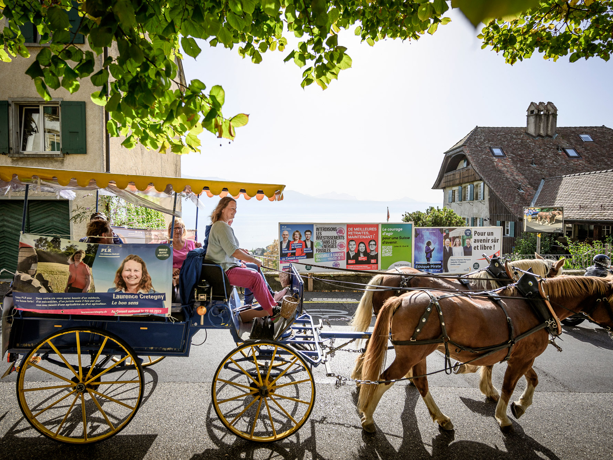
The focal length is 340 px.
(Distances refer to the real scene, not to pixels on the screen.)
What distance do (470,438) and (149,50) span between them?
4.23 m

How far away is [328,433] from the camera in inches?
121

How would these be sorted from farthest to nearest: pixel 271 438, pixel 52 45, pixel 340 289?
1. pixel 340 289
2. pixel 271 438
3. pixel 52 45

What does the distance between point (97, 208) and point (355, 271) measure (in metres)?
3.48

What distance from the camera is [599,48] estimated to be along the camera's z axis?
3964 mm

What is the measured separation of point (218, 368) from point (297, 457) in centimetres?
98

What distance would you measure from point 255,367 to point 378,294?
1.86 meters

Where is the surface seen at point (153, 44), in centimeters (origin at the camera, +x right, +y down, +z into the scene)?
(-111, -135, 243)

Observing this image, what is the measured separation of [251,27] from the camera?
3.41 meters

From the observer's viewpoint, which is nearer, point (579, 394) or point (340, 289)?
point (579, 394)

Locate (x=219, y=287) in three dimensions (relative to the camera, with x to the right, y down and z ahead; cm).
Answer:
(-89, 59, 341)

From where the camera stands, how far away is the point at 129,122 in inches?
140

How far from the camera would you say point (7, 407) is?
331 centimetres

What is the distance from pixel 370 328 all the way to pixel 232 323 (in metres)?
2.32

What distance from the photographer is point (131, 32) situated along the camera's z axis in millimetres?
2168

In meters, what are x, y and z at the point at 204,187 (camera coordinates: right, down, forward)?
(-1.00, -0.41, 3.24)

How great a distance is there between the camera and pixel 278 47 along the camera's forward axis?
165 inches

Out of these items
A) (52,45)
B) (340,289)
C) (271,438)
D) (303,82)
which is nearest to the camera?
(52,45)

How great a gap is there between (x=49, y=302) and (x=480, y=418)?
4202 mm

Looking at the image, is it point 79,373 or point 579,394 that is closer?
point 79,373

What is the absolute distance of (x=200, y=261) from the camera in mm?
3295

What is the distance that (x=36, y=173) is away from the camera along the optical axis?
9.84 ft

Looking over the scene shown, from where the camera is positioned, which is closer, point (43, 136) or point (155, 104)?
point (155, 104)
